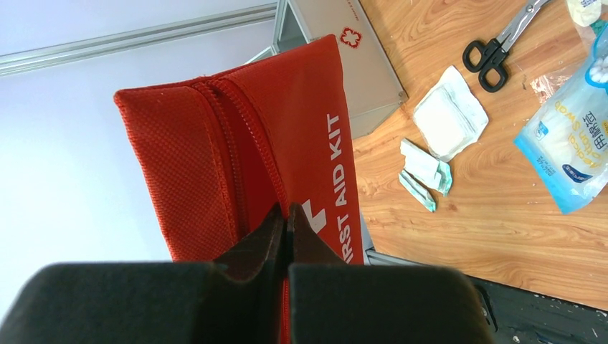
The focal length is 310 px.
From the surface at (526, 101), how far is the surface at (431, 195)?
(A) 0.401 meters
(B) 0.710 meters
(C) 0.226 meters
(C) 0.226 meters
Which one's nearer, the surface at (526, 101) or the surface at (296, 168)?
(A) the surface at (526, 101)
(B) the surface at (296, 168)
(B) the surface at (296, 168)
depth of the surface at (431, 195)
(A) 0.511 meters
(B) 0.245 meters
(A) 0.511 meters
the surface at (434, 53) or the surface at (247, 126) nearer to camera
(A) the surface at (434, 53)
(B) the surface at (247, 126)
(B) the surface at (247, 126)
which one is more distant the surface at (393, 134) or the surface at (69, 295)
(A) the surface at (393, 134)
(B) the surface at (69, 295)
(A) the surface at (393, 134)
